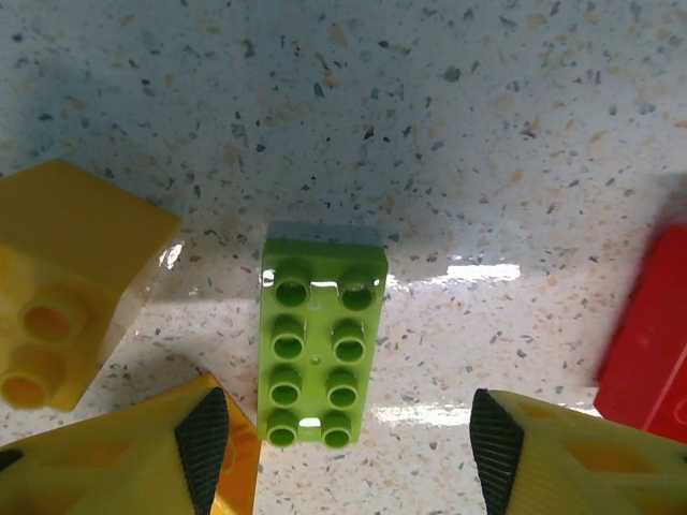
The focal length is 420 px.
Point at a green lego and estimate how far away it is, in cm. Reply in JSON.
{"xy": [323, 289], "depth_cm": 10.5}
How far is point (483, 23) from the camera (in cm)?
9.1
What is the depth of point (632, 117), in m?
0.102
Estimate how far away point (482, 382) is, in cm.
13.5
